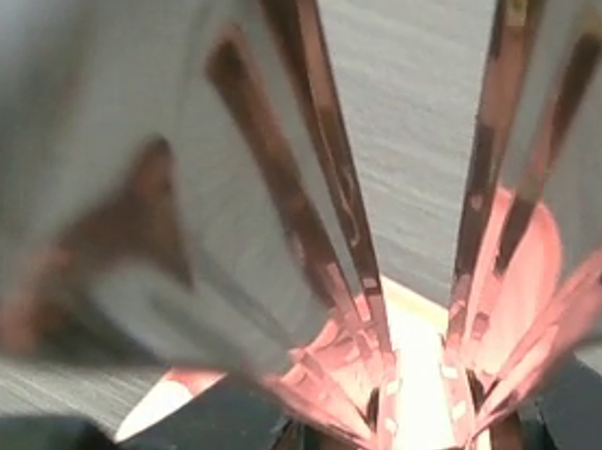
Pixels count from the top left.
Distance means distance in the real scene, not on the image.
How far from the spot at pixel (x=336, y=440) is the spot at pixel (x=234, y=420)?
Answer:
Roughly 2.0 centimetres.
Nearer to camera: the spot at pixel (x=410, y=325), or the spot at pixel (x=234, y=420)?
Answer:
The spot at pixel (x=234, y=420).
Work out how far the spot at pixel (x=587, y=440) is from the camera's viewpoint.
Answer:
Roughly 7.7 centimetres.
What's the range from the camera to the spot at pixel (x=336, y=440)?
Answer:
Roughly 10.4 centimetres.
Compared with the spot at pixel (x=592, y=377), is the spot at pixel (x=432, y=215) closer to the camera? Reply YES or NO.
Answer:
NO.
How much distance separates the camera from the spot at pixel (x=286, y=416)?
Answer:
Roughly 9.0 centimetres.
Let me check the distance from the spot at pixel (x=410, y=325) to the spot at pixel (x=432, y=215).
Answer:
Roughly 6.5 centimetres.
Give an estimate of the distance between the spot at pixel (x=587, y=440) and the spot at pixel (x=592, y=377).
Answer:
Roughly 2.1 centimetres.
